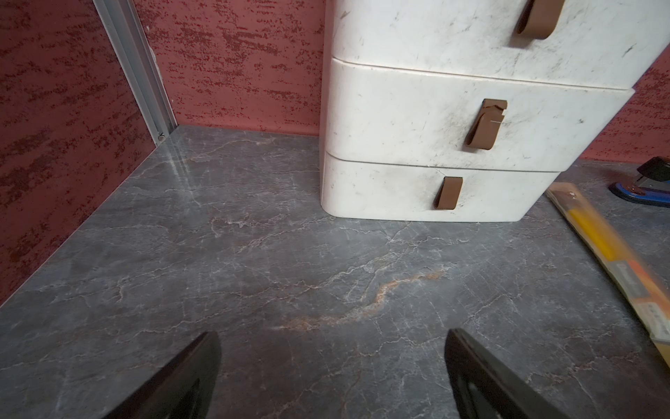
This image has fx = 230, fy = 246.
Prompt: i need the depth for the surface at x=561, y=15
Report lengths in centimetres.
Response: It's about 16.1 centimetres away.

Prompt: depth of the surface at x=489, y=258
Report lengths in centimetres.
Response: 25.7 centimetres, roughly.

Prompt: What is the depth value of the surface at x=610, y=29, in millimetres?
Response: It's about 167 millimetres away.

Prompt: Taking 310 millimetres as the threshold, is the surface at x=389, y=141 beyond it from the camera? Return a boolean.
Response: False

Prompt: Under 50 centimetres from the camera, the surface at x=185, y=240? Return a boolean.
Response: True

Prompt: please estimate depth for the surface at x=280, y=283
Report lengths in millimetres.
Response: Somewhere near 215 millimetres.

